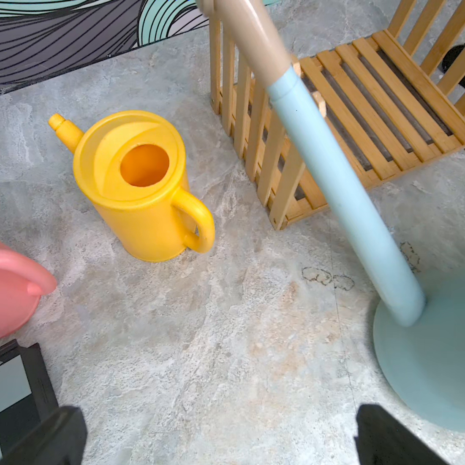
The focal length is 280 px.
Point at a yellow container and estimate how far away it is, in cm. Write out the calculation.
Pixel: (129, 152)
Opposite edges: (91, 201), (185, 157)
Size in the image = sqrt((185 - 91)**2 + (201 - 157)**2) = 104 px
Real size ~ 8.3 cm
Distance from the camera = focal length * real size / size in the image = 280 * 8.3 / 104 = 22.3 cm
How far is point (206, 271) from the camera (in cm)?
32.6
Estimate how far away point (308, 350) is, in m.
0.297
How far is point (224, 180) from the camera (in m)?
0.367
